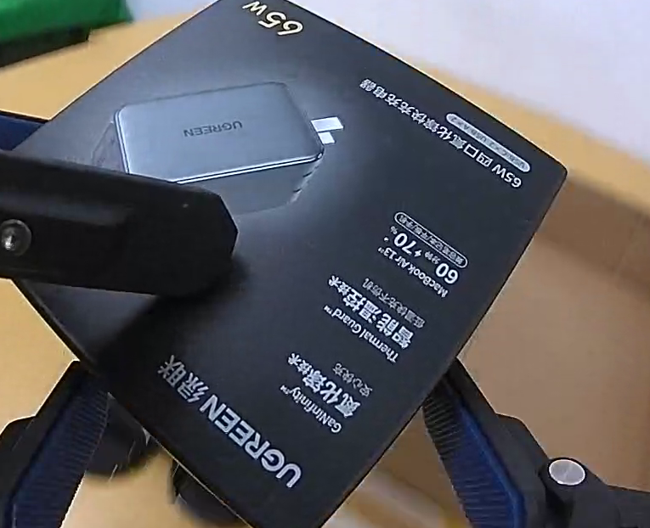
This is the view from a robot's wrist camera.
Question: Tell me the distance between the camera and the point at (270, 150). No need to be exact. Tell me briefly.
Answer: I'd say 10 centimetres.

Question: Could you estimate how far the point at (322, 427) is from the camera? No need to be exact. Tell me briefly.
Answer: Roughly 8 centimetres from the viewpoint.

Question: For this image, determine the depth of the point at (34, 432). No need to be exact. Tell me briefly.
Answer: The point at (34, 432) sits about 7 centimetres away.

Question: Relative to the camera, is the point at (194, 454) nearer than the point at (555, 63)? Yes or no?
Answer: yes

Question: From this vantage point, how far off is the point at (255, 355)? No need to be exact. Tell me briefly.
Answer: Somewhere near 9 centimetres.

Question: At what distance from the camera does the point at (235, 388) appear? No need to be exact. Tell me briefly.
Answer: The depth is 8 centimetres.

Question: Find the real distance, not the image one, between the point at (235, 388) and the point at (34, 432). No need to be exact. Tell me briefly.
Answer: Estimated: 4 centimetres.

